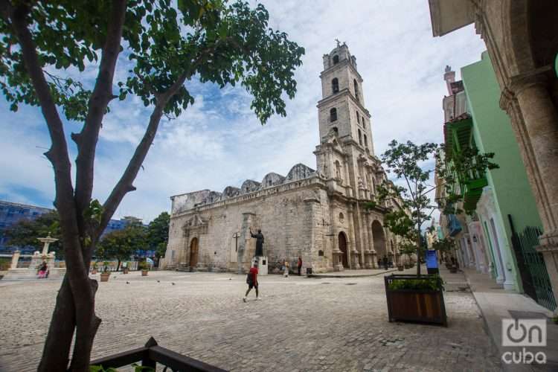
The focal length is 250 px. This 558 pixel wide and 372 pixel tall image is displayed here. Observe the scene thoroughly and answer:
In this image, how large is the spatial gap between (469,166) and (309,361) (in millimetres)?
5084

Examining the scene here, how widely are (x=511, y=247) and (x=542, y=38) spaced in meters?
5.87

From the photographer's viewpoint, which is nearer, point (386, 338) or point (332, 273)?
point (386, 338)

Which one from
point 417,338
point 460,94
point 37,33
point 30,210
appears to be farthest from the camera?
point 30,210

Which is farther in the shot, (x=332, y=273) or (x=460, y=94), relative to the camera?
(x=332, y=273)

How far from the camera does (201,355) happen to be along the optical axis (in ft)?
11.6

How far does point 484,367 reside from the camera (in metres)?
2.98

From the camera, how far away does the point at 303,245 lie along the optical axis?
61.3 feet

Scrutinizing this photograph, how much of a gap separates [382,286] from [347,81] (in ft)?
74.5

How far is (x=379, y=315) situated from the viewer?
217 inches

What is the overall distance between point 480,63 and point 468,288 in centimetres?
845

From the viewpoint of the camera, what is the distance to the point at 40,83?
1756 mm

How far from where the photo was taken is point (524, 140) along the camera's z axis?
13.3ft

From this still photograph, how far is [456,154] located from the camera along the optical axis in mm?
5207

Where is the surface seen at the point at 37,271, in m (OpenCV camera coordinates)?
(-19.38, 6.84, 19.81)

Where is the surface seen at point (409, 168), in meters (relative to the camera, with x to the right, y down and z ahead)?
(3.36, -0.45, 6.36)

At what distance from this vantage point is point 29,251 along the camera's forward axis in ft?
160

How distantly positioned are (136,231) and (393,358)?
3555 cm

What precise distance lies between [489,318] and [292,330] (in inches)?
142

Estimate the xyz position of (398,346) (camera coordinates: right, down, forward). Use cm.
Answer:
(181, 243, 375)

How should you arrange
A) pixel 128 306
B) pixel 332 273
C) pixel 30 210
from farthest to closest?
1. pixel 30 210
2. pixel 332 273
3. pixel 128 306

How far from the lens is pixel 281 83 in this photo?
4188 millimetres

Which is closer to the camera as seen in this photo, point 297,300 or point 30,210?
point 297,300
